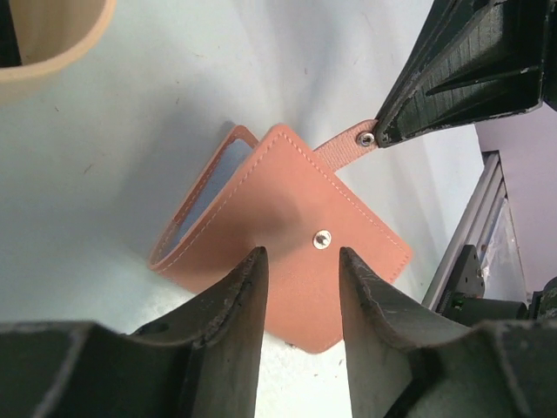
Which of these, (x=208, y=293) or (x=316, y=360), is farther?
(x=316, y=360)

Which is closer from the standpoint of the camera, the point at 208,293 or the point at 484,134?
the point at 208,293

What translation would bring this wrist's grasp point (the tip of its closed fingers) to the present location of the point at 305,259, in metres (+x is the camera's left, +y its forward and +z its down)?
(-0.002, 0.015, 0.004)

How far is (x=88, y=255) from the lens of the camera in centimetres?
13.7

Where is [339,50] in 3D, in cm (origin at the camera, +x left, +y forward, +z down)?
(-4.3, 25.8, -11.0)

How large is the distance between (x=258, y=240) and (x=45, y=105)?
8.7cm

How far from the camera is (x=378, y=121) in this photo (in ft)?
0.647

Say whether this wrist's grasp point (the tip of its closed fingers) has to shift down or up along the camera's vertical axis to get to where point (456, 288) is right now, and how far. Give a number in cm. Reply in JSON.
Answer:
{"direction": "down", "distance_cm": 6.1}

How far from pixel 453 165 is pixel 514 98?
0.242 meters

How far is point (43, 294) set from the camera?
127 mm

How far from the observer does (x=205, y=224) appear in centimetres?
13.9

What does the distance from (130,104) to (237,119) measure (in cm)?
5.3

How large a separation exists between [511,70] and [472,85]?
0.018 metres

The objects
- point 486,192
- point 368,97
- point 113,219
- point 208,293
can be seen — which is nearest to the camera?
point 208,293

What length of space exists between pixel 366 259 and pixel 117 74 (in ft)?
0.438

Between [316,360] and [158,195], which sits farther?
[316,360]

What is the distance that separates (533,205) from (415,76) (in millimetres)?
515

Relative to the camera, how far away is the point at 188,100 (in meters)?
0.170

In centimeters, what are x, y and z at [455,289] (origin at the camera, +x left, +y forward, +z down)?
(-17.6, 35.7, 8.0)

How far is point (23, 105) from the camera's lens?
4.96 inches

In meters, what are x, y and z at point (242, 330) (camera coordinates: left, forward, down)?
(0.008, 0.086, 0.028)

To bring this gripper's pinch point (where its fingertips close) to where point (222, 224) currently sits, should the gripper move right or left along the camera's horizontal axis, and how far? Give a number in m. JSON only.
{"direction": "left", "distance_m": 0.031}

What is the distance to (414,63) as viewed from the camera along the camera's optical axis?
0.177m

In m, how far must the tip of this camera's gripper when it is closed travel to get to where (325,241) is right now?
0.020

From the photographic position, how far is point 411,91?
178mm

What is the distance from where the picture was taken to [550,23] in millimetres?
145

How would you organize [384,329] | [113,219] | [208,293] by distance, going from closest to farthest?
[384,329], [208,293], [113,219]
